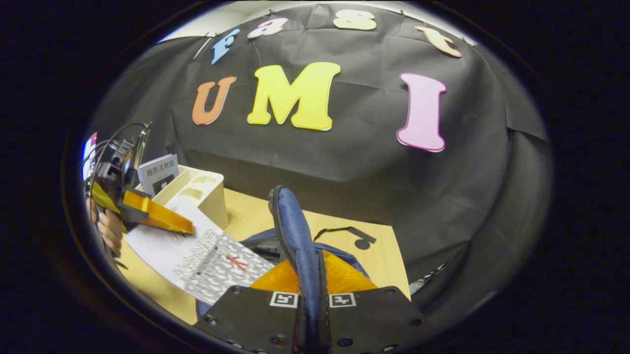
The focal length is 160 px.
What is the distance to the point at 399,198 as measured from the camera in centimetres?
50.9

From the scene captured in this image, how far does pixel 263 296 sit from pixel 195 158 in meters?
0.925

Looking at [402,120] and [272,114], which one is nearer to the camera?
[402,120]

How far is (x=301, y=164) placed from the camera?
56.7 centimetres

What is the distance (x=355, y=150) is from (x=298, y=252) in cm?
45.2

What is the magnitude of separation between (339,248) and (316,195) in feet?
0.767

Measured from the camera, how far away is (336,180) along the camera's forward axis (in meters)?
0.549

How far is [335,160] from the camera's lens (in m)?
0.525

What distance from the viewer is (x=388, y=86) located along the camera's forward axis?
36.7cm

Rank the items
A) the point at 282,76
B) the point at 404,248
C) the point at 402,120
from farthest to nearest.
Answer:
the point at 404,248 → the point at 282,76 → the point at 402,120

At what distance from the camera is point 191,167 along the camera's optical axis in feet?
2.411

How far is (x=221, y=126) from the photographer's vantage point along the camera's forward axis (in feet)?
1.970

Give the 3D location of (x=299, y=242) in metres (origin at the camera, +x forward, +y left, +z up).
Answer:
(0.120, 0.010, -0.044)

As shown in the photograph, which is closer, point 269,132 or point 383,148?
point 383,148

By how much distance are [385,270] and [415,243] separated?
270 millimetres

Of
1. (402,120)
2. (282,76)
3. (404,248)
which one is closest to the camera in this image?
(402,120)

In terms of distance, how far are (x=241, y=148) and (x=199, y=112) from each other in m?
0.380

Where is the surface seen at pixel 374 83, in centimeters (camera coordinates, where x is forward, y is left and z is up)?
(38.0, -19.9, 39.4)

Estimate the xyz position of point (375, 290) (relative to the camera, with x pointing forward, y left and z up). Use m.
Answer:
(0.069, -0.035, -0.062)

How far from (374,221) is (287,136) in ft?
1.612

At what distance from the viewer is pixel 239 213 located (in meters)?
0.579

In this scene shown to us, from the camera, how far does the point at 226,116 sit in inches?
22.60

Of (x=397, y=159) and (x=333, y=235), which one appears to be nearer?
(x=397, y=159)
